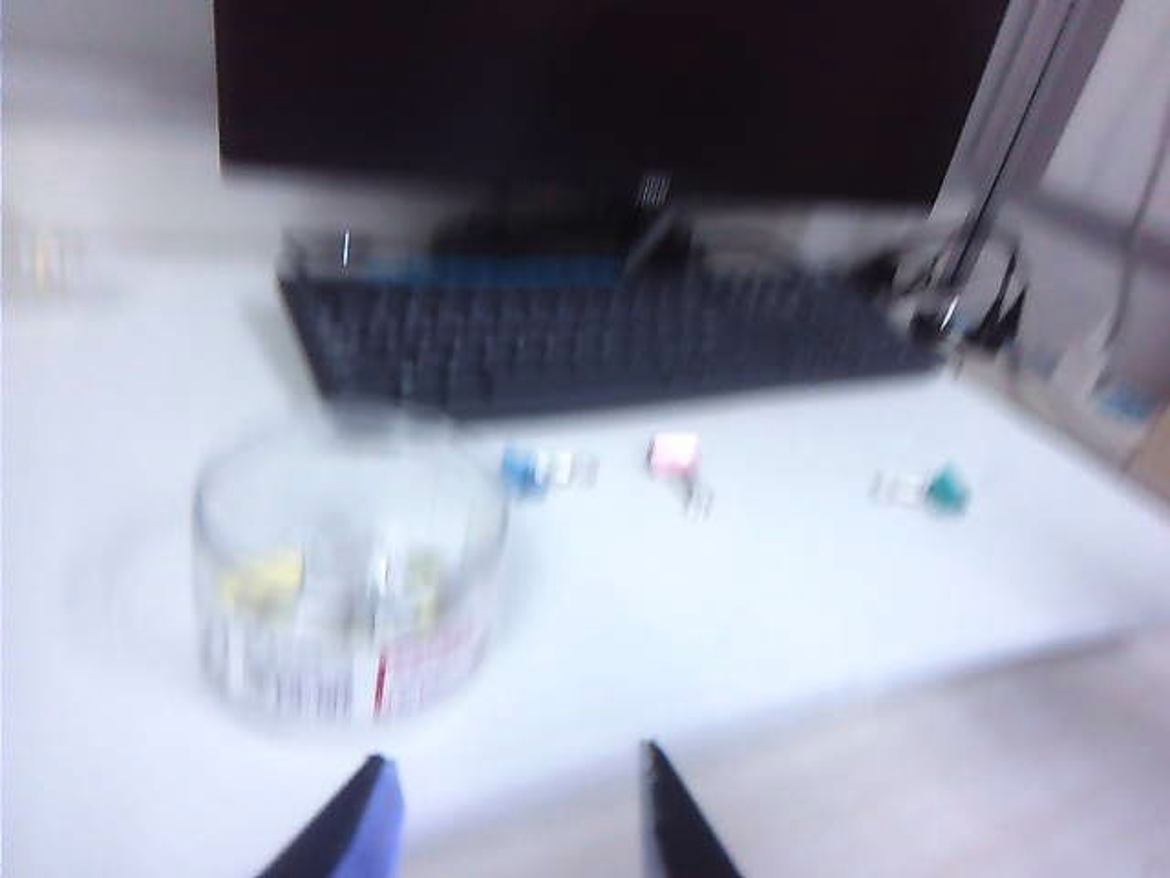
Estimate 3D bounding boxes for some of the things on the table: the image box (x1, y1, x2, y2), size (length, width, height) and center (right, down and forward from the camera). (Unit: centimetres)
1. clear plastic container: [194, 406, 506, 723]; [9.5, 9.5, 6.5]; [-7.9, 4.6, 28.8] cm

